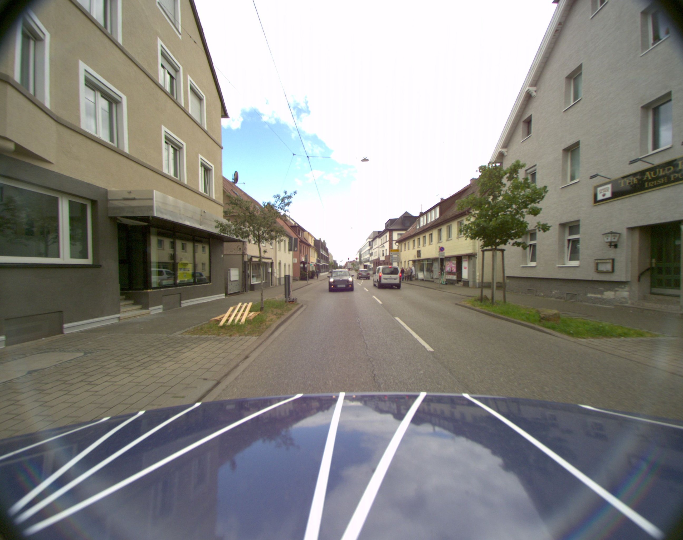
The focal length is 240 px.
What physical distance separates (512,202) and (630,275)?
4.44m

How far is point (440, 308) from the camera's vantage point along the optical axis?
9.77 metres

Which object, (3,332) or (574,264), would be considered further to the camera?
(574,264)

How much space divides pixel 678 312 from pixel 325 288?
1803cm

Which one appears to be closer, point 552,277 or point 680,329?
point 680,329

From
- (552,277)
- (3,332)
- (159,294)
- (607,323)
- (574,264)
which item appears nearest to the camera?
(3,332)

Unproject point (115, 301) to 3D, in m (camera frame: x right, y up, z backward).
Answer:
(-6.34, -0.81, -6.69)

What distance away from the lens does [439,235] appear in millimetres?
24098

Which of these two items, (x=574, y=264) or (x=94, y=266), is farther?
(x=574, y=264)

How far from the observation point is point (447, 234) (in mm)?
22083

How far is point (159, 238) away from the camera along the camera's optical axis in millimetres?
9880

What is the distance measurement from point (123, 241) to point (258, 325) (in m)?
5.39

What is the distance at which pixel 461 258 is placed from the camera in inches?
812

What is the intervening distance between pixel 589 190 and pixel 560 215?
1.38m

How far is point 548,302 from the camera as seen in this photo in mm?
10356

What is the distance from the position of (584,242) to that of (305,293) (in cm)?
1457

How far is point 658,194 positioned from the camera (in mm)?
7107

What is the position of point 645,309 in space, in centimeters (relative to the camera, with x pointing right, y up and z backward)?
(946, -116, -749)

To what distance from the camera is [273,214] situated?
7.60 m

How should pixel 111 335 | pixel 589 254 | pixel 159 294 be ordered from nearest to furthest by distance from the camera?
pixel 111 335, pixel 159 294, pixel 589 254

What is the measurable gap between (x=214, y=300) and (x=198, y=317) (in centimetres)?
381

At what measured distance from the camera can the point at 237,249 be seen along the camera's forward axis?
15546 mm

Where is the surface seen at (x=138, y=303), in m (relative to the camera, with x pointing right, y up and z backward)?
(-6.58, -1.01, -7.73)
